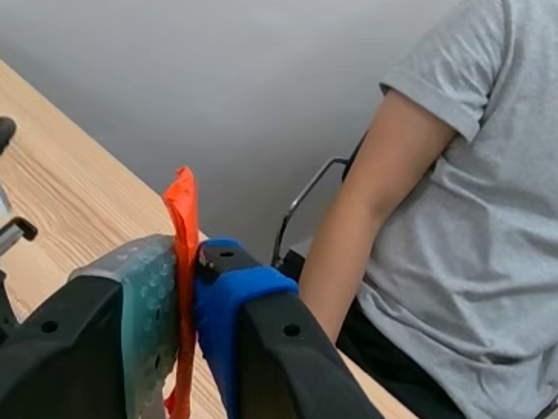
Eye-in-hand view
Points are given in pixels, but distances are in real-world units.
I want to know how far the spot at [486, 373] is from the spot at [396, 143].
32.2 centimeters
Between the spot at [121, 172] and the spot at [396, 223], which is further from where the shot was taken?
the spot at [396, 223]
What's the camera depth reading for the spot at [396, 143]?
75.5 centimeters
